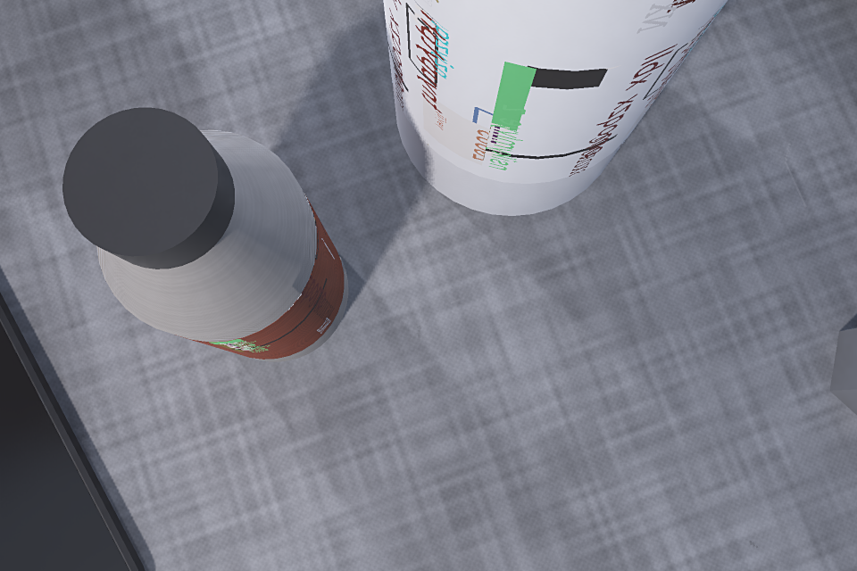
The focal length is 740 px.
Operator: Give the 3D distance separating pixel (47, 562) and the bottle seen at (205, 235). Answer in a sentence.
Robot: I get 6.6 inches.
Operator: What distance separates pixel (127, 561) from the camera? Tell me briefly.
Robot: Around 9.8 inches.
Operator: Which one is closer to the lens, pixel (47, 562) or pixel (610, 64), in this image? Answer in a sentence.
Robot: Pixel (610, 64) sits closer.
Operator: From where the camera stands, is the bottle seen at (205, 235) or pixel (767, 185) closer? Answer in a sentence.
Robot: The bottle seen at (205, 235) is closer.
Operator: Along the viewing direction, how far away is pixel (847, 351)? Tell me briefly.
Robot: Approximately 10.3 inches.
Operator: Work out how far pixel (631, 341) is from the camera's viewpoint. Tell me briefly.
Robot: Close to 10.6 inches.
